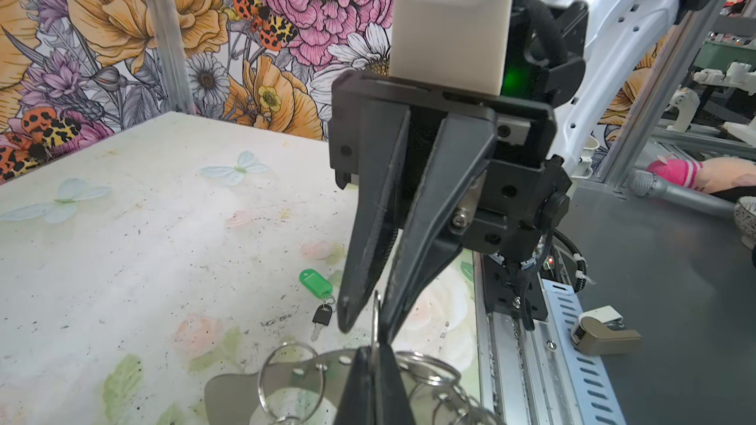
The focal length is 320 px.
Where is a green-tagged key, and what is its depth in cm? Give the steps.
Location: (315, 282)
Opposite edges: (302, 271), (330, 296)
Span in the image = √((330 − 302)² + (296 − 271)²) = 38 px
Physical span ≈ 4.8 cm
Distance from the camera = focal length × physical span / span in the image = 320 × 4.8 / 38 = 40.4 cm
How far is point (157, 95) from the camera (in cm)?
78.9
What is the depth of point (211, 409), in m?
0.269
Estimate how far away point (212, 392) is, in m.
0.281
